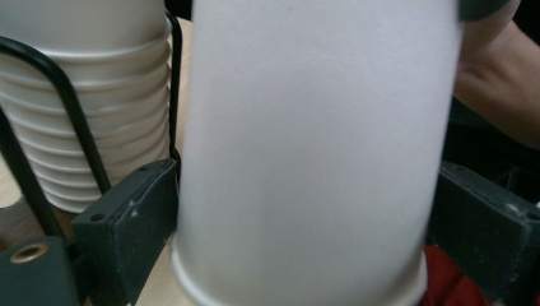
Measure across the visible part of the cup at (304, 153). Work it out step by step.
Real size ≈ 5.9 cm
Endpoints: (182, 153), (441, 153)
Apparent size = 441 - 182 = 259 px
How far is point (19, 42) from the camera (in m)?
0.11
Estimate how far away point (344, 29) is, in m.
0.05
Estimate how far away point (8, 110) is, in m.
0.14
